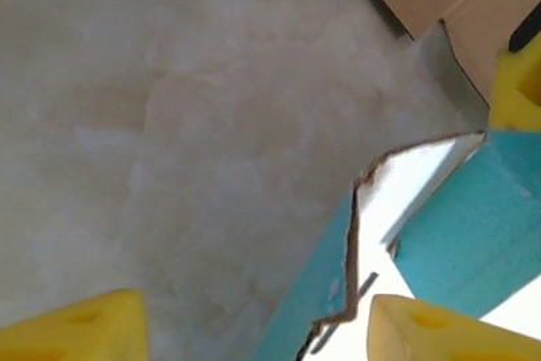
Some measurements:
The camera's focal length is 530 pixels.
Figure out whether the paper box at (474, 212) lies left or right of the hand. right
